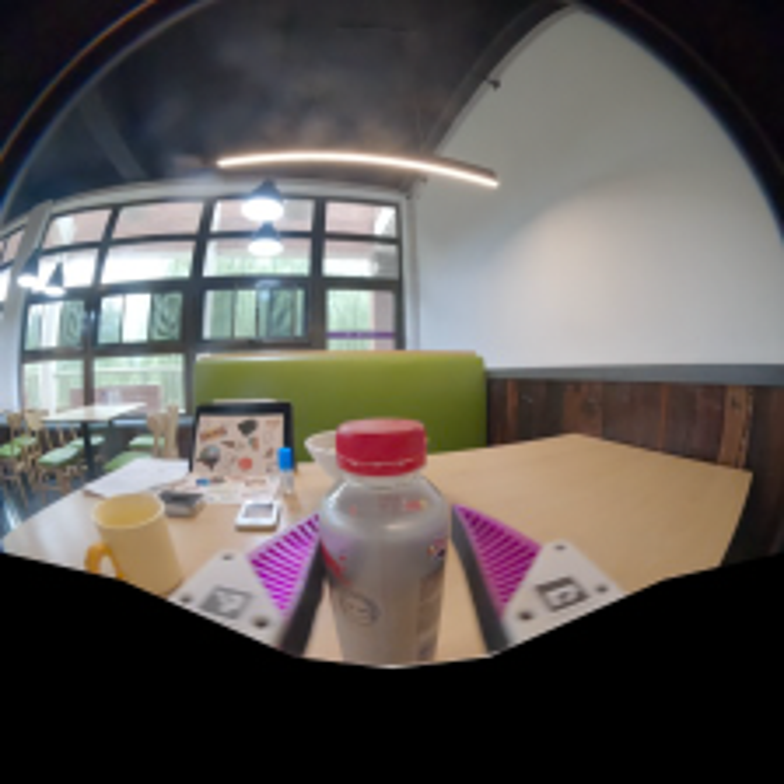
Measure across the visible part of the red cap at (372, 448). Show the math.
Actual span ≈ 3.6 cm
Endpoints: (337, 448), (425, 448)
Span in the image = 425 - 337 = 88 px
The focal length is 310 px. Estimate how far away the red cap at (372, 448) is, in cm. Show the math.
Depth = focal length * actual span / span in the image = 310 * 3.6 / 88 = 12.7 cm
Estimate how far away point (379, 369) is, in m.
1.311
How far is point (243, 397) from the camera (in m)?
1.168
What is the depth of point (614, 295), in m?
0.792
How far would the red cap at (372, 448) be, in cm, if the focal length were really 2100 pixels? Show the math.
Depth = focal length * actual span / span in the image = 2100 * 3.6 / 88 = 85.9 cm
